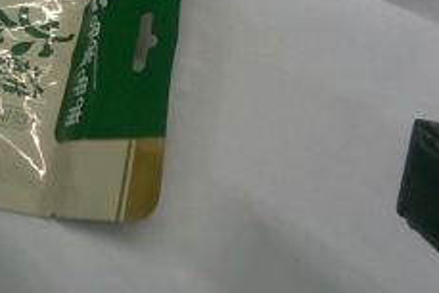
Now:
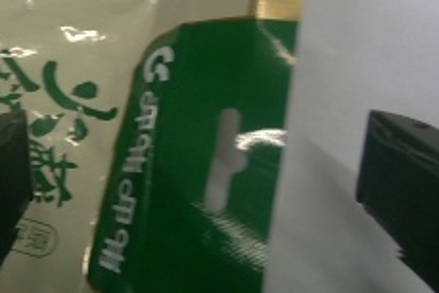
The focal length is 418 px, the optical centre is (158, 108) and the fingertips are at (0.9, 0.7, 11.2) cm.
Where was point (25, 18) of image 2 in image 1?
out of view
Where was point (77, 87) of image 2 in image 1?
[44, 23]
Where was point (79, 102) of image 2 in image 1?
[46, 33]
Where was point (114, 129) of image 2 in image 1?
[72, 46]
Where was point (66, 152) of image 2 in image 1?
[38, 64]
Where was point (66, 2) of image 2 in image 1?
out of view
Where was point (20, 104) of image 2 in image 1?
[2, 35]
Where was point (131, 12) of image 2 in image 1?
out of view
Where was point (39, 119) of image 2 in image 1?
[18, 44]
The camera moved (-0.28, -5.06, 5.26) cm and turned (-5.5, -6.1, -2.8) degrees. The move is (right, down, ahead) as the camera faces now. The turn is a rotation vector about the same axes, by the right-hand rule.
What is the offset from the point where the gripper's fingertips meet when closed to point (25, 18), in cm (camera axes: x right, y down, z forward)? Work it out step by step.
In image 1: out of view, so can't triangulate
Depth ≈ 14.1 cm
Right of the camera = (x - centre x) × depth / focal length = (25 - 158) × 14.1 / 418 = -4.5 cm
Down from the camera = (y - centre y) × depth / focal length = (18 - 108) × 14.1 / 418 = -3.0 cm
Offset = (right, down, depth) - fingertips = (-4.5, -3.0, 14.1) - (0.9, 0.7, 11.2) = (-5.4, -3.7, 2.9) cm
Between the fingers? no
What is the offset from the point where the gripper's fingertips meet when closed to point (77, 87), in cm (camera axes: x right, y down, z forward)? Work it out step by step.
In image 1: (44, 23)
Lens distortion: small
With the camera's turn undone = (44, 23) rotated by (5.5, 6.1, 2.8) degrees = (94, -22)
Parallax in y = -22 - 87 = -109 px
Pixels from centre = -22 - 108 = -130 px
Depth = (focal length × move down - pixels from centre × move ahead) / parallax = (418 × (-5.06) - (-130) × 5.26) / (-109) = (-2115.08 - (-683.8)) / (-109) = -1431.28 / (-109) = 13.1 cm
Right of the camera = (x - centre x) × depth / focal length = (77 - 158) × 13.1 / 418 = -2.5 cm
Down from the camera = (y - centre y) × depth / focal length = (87 - 108) × 13.1 / 418 = -0.7 cm
Offset = (right, down, depth) - fingertips = (-2.5, -0.7, 13.1) - (0.9, 0.7, 11.2) = (-3.4, -1.4, 1.9) cm
Between the fingers? no
